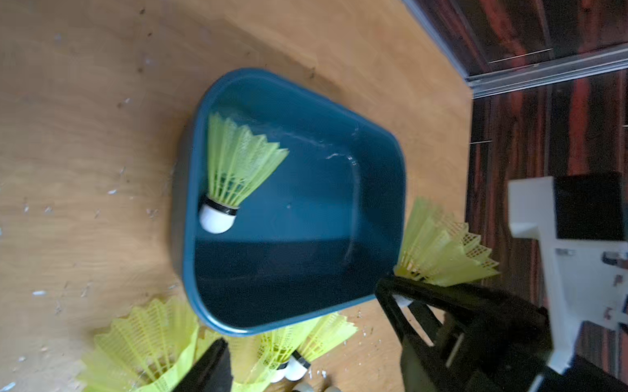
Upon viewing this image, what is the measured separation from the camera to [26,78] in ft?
0.49

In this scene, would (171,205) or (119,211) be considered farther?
(171,205)

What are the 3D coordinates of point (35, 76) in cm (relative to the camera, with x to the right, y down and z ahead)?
(-15.7, -6.3, 15.1)

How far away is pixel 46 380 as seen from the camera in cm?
15.8

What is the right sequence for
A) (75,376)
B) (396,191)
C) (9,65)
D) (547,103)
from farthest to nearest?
(547,103) → (396,191) → (75,376) → (9,65)

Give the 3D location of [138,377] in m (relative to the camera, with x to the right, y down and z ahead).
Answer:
(-0.123, 0.119, 0.189)

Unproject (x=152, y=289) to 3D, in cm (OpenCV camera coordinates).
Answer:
(-11.7, 6.3, 19.6)

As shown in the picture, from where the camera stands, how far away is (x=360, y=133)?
284mm

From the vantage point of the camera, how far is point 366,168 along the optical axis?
0.34 metres

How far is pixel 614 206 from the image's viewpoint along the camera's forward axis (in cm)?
12.8

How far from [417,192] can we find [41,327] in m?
0.50

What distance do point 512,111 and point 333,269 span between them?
641 millimetres

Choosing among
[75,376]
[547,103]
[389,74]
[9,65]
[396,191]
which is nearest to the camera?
[9,65]

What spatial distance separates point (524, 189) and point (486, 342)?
3.02 inches

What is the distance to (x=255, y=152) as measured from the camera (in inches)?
7.75

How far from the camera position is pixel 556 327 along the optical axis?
0.13m

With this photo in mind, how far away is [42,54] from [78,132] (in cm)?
4.2

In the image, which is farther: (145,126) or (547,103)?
(547,103)

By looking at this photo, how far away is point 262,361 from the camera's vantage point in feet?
0.80

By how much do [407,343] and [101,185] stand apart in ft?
0.64

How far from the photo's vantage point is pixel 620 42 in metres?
0.53

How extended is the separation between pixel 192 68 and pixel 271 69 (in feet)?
0.26

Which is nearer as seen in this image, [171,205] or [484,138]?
[171,205]
